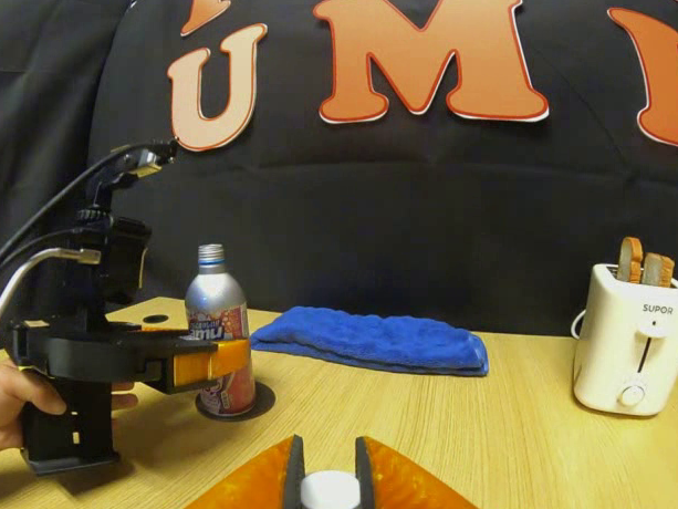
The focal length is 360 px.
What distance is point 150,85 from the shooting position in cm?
72.3

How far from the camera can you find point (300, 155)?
59.3cm

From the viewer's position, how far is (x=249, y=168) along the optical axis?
636mm

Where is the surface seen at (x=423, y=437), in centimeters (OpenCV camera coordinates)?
(8.5, 20.1, 29.7)

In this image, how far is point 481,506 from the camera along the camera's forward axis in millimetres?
191

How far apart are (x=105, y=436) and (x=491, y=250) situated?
559 millimetres

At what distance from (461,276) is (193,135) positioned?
631 mm

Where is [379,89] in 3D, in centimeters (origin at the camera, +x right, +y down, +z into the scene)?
(6.9, -31.2, 52.7)

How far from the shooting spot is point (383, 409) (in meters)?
0.35

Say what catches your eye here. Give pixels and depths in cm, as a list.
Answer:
- white teacup lid (331, 497): 9.7 cm

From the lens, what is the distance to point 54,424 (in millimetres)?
157

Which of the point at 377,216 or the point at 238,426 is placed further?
the point at 377,216

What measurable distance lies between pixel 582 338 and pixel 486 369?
15.2 cm

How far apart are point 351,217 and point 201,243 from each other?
1.090ft

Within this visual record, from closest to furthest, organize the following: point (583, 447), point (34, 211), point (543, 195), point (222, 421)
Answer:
point (583, 447) < point (222, 421) < point (543, 195) < point (34, 211)

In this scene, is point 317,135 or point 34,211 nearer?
point 317,135

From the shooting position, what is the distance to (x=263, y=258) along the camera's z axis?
670 millimetres

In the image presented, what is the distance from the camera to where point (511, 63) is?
1.388 feet
